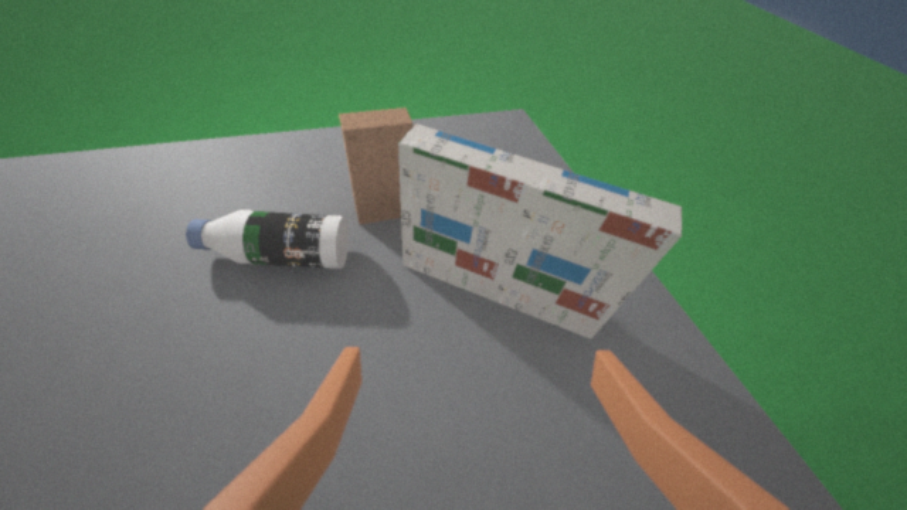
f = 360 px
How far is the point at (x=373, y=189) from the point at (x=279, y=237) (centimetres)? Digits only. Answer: 10.5
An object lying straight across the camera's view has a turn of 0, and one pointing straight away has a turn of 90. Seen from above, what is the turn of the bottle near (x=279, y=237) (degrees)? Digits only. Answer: 0
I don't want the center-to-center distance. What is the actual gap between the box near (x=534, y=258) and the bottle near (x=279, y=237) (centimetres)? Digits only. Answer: 6.1
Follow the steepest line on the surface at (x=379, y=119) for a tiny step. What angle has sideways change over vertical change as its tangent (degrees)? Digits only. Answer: 88
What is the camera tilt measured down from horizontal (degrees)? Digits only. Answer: 51
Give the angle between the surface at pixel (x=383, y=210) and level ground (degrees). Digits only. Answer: 90
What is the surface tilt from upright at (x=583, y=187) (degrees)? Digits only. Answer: 90
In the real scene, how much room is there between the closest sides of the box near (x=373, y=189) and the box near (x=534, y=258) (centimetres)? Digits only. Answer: 4.7
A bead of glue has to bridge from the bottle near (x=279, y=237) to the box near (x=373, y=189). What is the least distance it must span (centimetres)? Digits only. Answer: 2.4
